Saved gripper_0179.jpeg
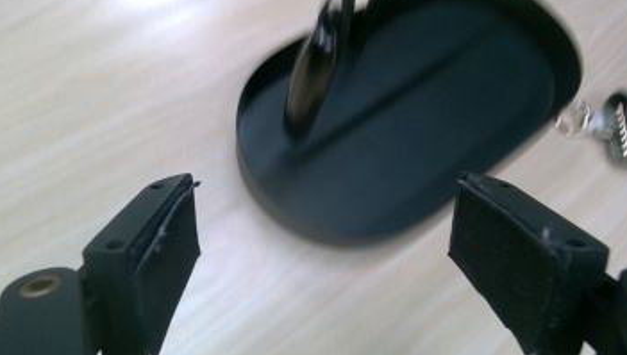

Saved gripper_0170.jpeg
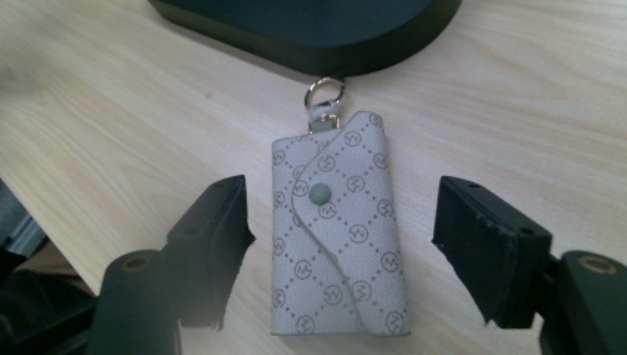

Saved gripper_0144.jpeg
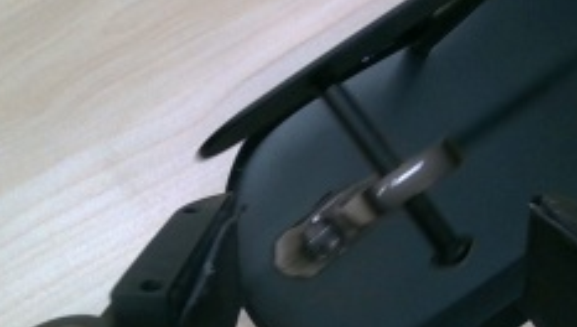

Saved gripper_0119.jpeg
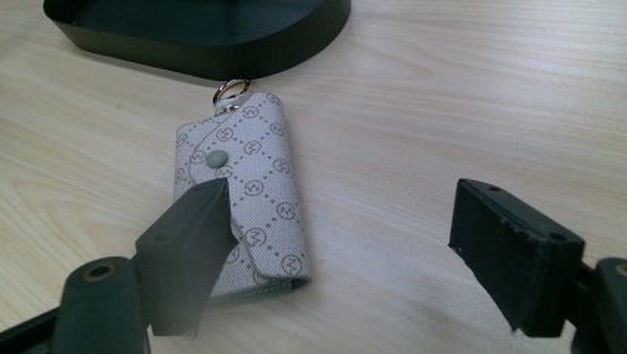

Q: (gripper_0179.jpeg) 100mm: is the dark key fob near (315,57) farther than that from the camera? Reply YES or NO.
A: YES
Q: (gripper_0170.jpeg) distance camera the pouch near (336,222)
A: In camera coordinates, the pouch near (336,222) has a depth of 149mm.
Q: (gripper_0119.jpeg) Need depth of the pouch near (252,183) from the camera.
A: From the lens, the pouch near (252,183) is about 145mm away.
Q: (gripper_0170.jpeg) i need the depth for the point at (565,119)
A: The distance between the camera and the point at (565,119) comes out to 162mm.
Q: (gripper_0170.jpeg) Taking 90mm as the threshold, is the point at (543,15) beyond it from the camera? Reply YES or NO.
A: YES
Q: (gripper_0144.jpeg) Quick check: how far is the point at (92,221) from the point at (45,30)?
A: From the point at (92,221) to the point at (45,30) it is 98mm.
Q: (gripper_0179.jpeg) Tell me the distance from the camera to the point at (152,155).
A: The distance between the lens and the point at (152,155) is 252mm.
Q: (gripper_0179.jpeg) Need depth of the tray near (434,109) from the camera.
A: The scene depth at the tray near (434,109) is 307mm.
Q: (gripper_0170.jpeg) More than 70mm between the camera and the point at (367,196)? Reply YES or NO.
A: YES
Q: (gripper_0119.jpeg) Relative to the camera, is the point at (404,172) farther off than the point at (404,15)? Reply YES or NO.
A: NO
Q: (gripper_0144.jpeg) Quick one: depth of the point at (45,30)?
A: Along the camera's viewing axis, the point at (45,30) is 281mm out.
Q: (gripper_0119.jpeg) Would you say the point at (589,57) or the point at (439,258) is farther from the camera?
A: Of the point at (589,57) and the point at (439,258), the more remote from the camera is the point at (589,57).
